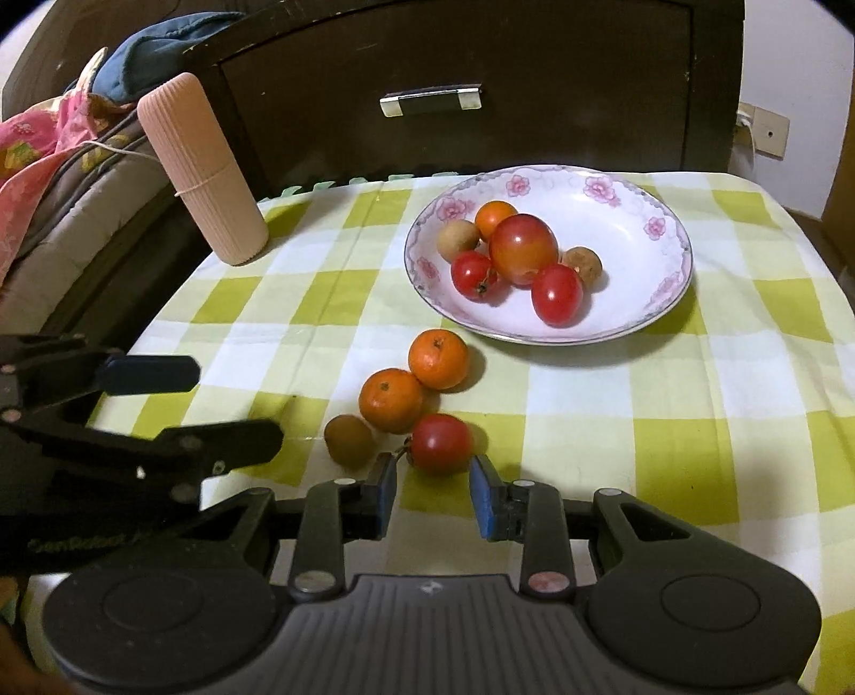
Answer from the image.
Question: Does a tool sliding straight from the ribbed pink cylinder at (176, 116) to the red cherry tomato at (556, 288) move toward the image's right edge? Return JSON.
Answer: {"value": "yes"}

Question: Suppose someone pokes the cloth at (720, 414) so it slides right in the picture; does it go away from the centre or toward the centre of the frame? Return JSON.
Answer: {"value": "away from the centre"}

Question: If a spotlight sweeping sideways lit the red cherry tomato at (556, 288) first and then the ribbed pink cylinder at (176, 116), which way was it moving, left or right? Return JSON.
Answer: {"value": "left"}

Question: Sorting the red cherry tomato at (556, 288) and the ribbed pink cylinder at (176, 116) by pixel row counted from the top, largest first, which ends up first in the list: the ribbed pink cylinder at (176, 116) or the red cherry tomato at (556, 288)? Return JSON.
Answer: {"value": "the red cherry tomato"}

